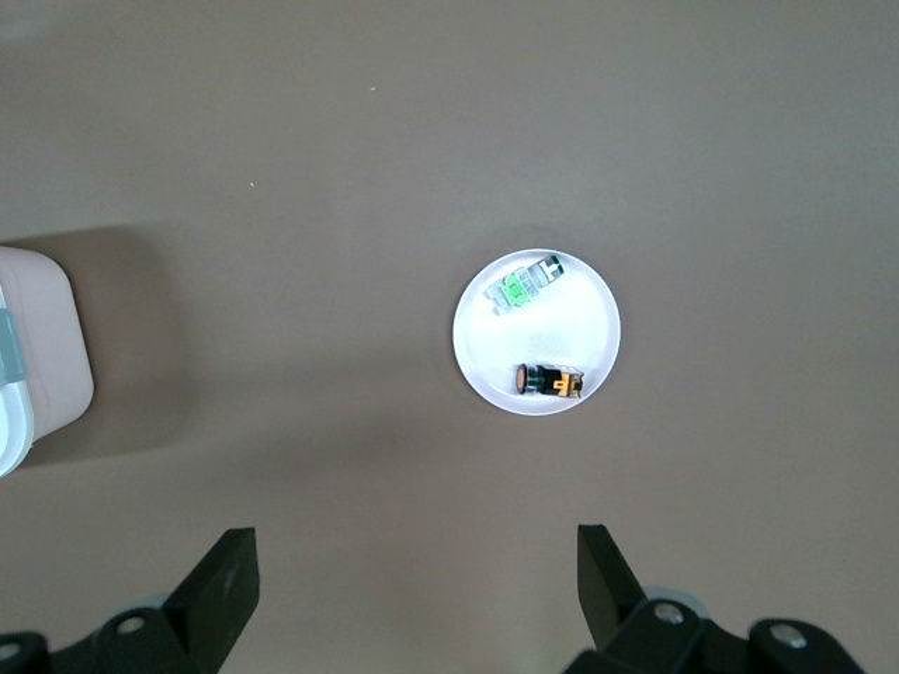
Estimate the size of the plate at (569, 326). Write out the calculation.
True span ≈ 18.6 cm
Edge pixels: (477, 391), (596, 272)
Apparent span = sqrt((596 - 477)^2 + (391 - 272)^2) = 168 px
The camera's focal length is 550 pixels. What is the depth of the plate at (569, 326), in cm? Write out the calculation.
Depth = focal length * true span / apparent span = 550 * 18.6 / 168 = 60.9 cm
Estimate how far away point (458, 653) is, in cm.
66.6
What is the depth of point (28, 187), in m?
0.59
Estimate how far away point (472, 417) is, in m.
0.63
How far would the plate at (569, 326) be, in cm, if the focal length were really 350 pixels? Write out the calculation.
Depth = focal length * true span / apparent span = 350 * 18.6 / 168 = 38.8 cm
